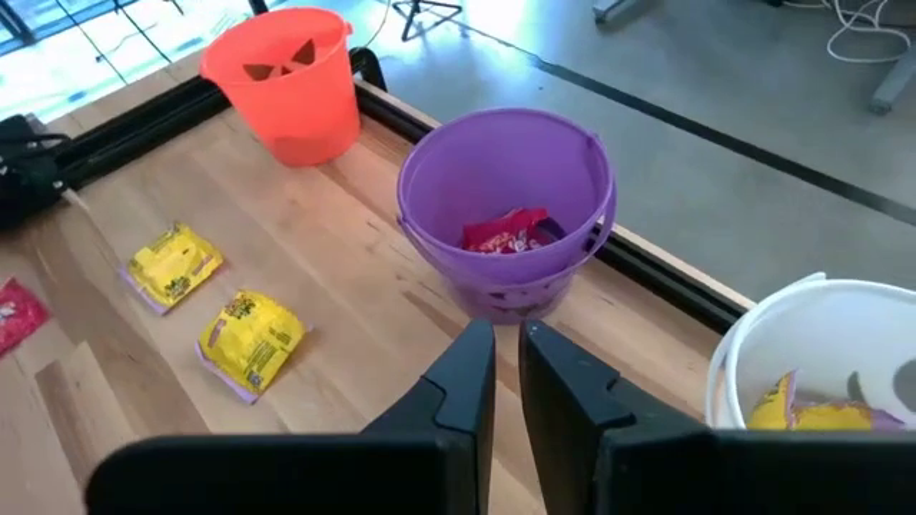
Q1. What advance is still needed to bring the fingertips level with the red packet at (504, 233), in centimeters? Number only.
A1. 28.2

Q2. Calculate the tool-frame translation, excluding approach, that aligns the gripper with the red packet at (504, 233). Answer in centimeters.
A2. right by 2.1, then down by 6.4

